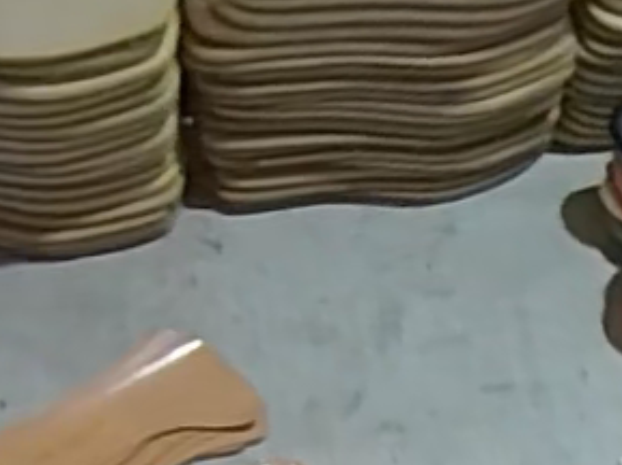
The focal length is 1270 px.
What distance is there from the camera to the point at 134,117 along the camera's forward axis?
71.1cm

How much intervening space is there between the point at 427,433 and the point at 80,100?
28.5cm

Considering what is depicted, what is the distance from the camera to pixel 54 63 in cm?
65.9

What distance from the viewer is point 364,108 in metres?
0.788

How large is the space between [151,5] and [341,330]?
0.799ft

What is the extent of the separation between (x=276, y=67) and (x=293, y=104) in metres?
0.036

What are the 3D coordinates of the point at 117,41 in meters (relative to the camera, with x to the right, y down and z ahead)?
(-0.102, -0.101, 0.666)

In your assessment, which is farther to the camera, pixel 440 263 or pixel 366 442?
pixel 440 263

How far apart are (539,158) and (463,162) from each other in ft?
0.263

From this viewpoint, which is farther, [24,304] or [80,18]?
[24,304]

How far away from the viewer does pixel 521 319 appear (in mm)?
817

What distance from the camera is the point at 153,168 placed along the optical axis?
765mm

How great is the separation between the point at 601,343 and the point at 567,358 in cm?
2.6

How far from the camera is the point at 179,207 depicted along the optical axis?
81.7 cm

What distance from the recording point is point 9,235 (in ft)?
2.539

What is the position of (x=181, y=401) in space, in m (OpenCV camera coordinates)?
(-0.075, 0.097, 0.738)

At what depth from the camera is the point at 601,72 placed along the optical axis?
2.780 ft

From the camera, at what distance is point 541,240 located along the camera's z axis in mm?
862

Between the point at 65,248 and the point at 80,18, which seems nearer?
the point at 80,18

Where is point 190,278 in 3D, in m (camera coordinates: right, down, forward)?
(-0.076, 0.029, 0.802)
